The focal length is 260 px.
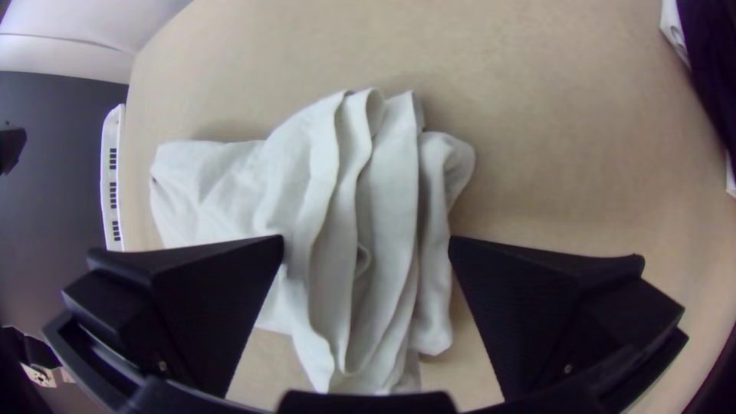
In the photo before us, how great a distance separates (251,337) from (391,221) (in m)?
0.235

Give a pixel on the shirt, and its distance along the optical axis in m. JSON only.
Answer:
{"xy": [383, 192], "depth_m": 0.107}

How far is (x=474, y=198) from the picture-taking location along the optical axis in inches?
5.49

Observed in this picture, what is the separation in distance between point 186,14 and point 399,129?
422 millimetres

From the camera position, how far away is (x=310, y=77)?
0.598ft

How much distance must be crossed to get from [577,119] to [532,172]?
1.72 inches

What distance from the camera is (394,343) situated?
104 millimetres

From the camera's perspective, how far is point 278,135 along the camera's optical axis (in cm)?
13.9

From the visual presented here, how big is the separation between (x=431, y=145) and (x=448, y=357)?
0.475 feet

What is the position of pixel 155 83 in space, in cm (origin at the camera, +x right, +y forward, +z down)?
(-36.4, 31.9, -15.7)

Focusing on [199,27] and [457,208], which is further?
[199,27]

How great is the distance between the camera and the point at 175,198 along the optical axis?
16.6 cm

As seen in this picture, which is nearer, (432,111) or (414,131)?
(414,131)

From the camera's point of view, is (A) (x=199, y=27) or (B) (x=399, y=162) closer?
(B) (x=399, y=162)

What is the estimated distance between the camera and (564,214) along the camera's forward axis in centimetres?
11.8

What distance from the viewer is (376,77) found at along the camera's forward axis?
0.531 feet

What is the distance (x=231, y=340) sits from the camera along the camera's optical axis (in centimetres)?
6.2

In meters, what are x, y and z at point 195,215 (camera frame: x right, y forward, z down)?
(-0.124, 0.157, 0.028)
